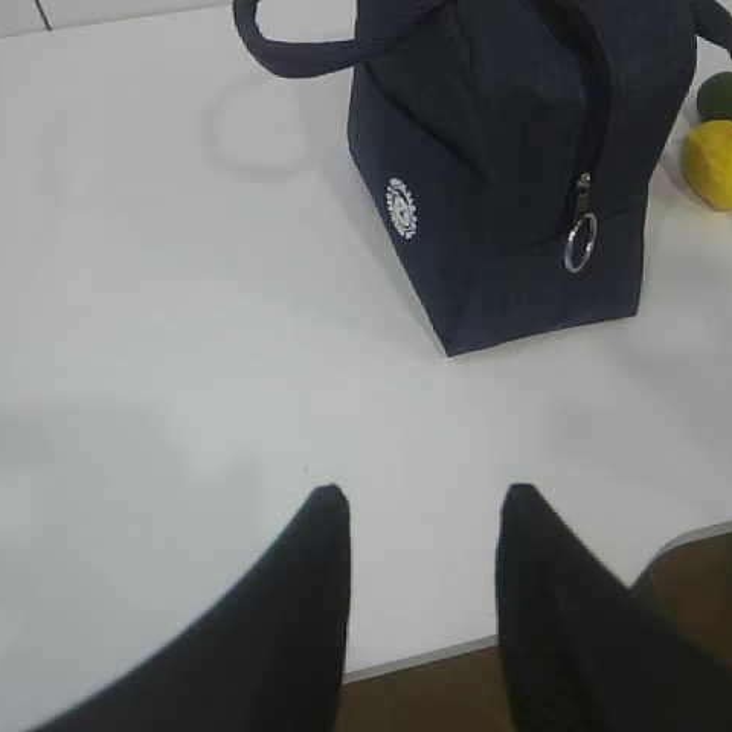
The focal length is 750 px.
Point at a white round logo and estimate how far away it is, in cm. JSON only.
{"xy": [400, 199], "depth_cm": 40.6}
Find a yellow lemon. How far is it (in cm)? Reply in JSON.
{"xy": [725, 163], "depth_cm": 47.2}
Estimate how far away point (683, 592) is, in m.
0.35
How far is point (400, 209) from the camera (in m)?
0.41
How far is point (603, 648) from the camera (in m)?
0.07
